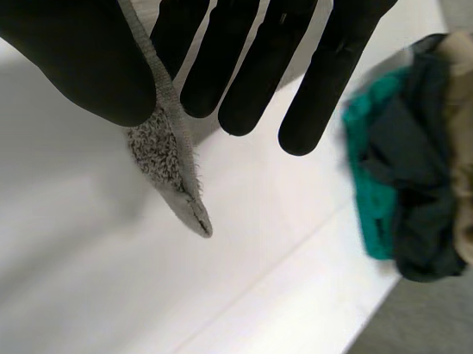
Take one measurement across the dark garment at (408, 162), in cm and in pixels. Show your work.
Actual span ≈ 20.5 cm
Edges: (402, 85), (419, 281)
Span in the image = √((419 − 402)² + (281 − 85)²) = 197 px
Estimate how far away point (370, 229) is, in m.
0.371
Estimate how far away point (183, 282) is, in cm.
24.8
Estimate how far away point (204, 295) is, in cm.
25.8
